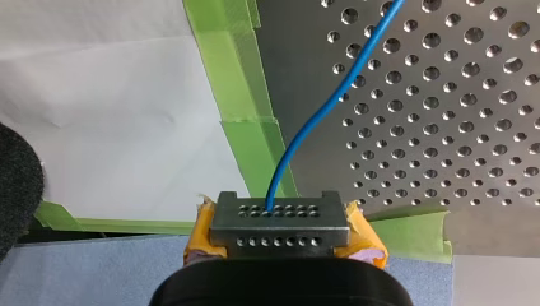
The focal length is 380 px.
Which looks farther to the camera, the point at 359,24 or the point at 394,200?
the point at 394,200

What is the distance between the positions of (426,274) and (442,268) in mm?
19

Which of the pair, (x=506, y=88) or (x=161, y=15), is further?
(x=161, y=15)

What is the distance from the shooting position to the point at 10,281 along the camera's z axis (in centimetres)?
50.8

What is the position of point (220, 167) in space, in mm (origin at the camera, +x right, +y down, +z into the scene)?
(-43, 3, 323)

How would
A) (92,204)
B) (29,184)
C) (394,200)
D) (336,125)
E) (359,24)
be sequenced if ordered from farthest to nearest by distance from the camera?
(92,204) > (29,184) > (394,200) > (336,125) > (359,24)

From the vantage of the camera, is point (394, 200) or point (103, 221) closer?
point (394, 200)

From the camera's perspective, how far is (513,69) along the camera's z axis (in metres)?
0.206

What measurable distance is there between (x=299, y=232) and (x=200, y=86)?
179 millimetres

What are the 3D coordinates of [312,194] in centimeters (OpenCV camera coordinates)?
(3.4, 2.5, 31.6)

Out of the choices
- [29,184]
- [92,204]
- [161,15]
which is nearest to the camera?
[161,15]

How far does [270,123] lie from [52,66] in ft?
0.573

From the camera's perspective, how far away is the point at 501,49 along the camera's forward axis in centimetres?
20.0

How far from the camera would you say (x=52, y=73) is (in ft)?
0.985

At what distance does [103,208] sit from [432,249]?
1.095 feet

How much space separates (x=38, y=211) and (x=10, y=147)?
0.112 meters

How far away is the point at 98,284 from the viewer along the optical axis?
0.486 meters

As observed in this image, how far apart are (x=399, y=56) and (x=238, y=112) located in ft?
0.372

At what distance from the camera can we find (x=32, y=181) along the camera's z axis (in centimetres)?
39.1

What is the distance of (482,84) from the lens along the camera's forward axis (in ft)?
0.708

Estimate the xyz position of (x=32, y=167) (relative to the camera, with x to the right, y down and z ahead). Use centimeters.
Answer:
(-24.2, 0.4, 38.9)

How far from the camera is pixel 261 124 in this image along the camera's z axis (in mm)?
275

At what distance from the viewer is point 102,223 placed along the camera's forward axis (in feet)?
1.463
